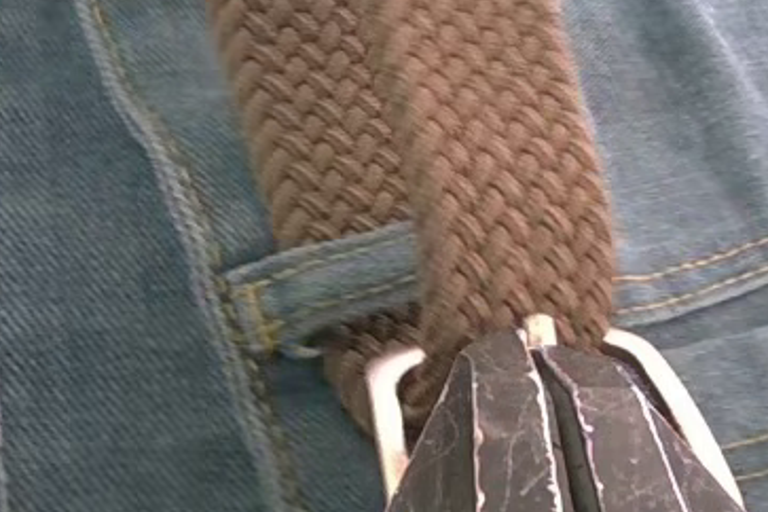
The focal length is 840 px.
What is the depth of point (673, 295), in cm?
16.2
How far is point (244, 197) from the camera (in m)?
0.132
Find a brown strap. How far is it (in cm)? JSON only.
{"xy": [502, 183], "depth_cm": 11.0}
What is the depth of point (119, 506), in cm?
10.9
